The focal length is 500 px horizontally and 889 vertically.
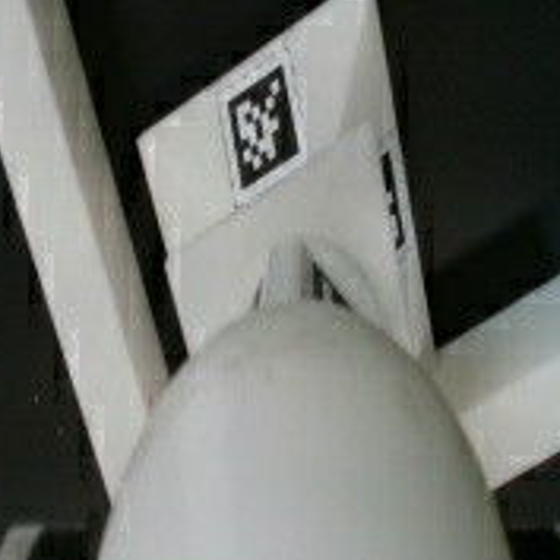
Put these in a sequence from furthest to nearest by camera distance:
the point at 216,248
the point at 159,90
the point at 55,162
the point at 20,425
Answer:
the point at 20,425 → the point at 159,90 → the point at 55,162 → the point at 216,248

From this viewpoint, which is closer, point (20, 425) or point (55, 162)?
point (55, 162)

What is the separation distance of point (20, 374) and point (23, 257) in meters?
0.028

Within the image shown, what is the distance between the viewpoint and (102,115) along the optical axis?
181 mm

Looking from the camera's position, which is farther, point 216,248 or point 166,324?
point 166,324

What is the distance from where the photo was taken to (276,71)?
0.548 feet

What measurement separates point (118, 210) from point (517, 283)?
0.152 m

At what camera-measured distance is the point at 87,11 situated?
0.175 metres

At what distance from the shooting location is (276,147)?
6.41 inches

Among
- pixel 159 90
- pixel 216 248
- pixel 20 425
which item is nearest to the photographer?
pixel 216 248

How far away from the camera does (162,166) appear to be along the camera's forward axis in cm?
17.4

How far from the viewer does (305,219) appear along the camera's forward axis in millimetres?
124

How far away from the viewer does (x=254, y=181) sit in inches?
6.40

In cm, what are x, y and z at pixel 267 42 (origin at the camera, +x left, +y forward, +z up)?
(0.5, 17.9, 4.8)

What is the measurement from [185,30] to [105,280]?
0.188ft

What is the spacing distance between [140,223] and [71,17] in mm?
47

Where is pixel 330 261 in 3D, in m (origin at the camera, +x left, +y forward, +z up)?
(-0.012, 0.123, 0.003)

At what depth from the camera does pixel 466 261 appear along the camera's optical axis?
195 millimetres

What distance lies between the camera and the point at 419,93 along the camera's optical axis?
18.4 centimetres

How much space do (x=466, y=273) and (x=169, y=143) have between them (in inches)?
4.54

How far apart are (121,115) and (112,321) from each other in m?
0.045

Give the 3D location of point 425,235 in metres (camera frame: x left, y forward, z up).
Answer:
(-0.055, 0.193, 0.009)

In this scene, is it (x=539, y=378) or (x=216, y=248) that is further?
(x=539, y=378)
